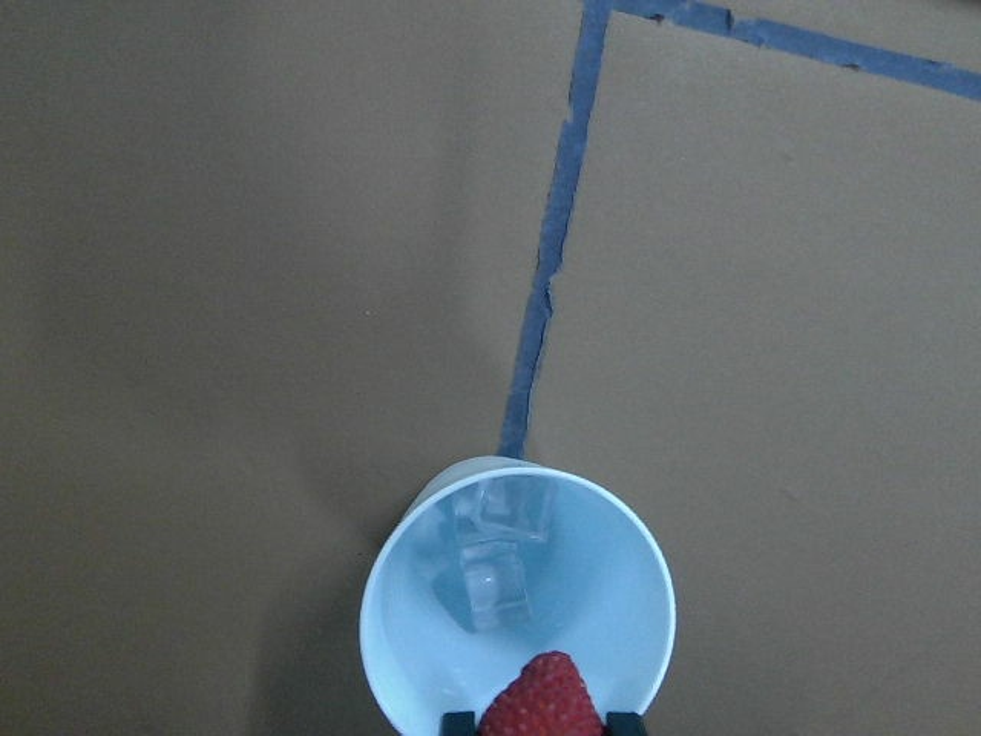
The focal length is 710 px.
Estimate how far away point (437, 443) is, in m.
0.251
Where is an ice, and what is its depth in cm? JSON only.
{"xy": [492, 566], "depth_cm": 24.9}
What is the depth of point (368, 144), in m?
0.243
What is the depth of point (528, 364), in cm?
25.3
